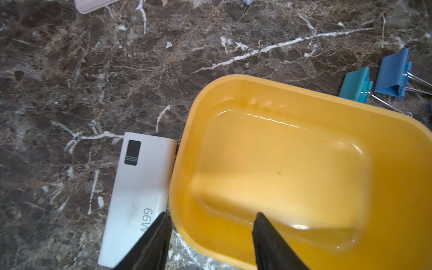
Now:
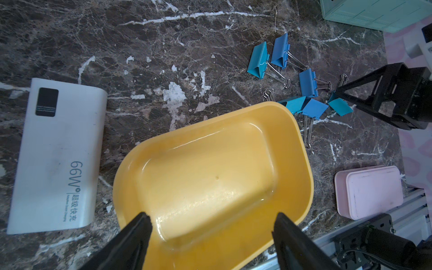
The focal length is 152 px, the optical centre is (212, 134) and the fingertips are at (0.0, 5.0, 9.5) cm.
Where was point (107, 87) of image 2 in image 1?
[177, 133]
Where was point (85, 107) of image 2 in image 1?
[158, 158]
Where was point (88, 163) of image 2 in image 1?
[157, 211]
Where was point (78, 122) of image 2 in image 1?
[152, 171]
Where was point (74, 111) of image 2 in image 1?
[150, 160]
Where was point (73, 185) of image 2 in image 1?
[143, 231]
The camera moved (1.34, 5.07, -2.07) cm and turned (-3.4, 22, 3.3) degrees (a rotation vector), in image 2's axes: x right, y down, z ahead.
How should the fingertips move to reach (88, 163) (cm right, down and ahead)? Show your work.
Match in image 1: (157, 211)
Lens distortion: small
Without the rotation = (157, 211) rotated by (3.4, -22, -3.3) degrees = (85, 223)
Disparity in y = 223 - 163 = 60 px
Pixels from centre = 223 - 134 = 89 px
Depth = (focal length · move down - pixels from centre · move ahead) / disparity = (152 · 5.07 - 89 · (-2.07)) / 60 = (770.64 - (-184.23)) / 60 = 954.87 / 60 = 15.9 cm
Right of the camera ≈ -12.9 cm
Down from the camera ≈ 2.9 cm
From the fingertips = (right, down, depth) - fingertips = (-12.9, 2.9, 15.9) - (0.0, 5.0, 9.5) = (-12.9, -2.1, 6.4) cm
Between the fingers? no
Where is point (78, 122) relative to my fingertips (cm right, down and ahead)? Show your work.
Match in image 1: (152, 171)
Lens distortion: small
Without the rotation = (152, 171) rotated by (3.4, -22, -3.3) degrees = (72, 176)
Disparity in y = 176 - 122 = 54 px
Pixels from centre = 176 - 134 = 42 px
Depth = (focal length · move down - pixels from centre · move ahead) / disparity = (152 · 5.07 - 42 · (-2.07)) / 54 = (770.64 - (-86.94)) / 54 = 857.58 / 54 = 15.9 cm
Right of the camera ≈ -14.1 cm
Down from the camera ≈ -1.1 cm
From the fingertips = (right, down, depth) - fingertips = (-14.1, -1.1, 15.9) - (0.0, 5.0, 9.5) = (-14.1, -6.1, 6.4) cm
Between the fingers? no
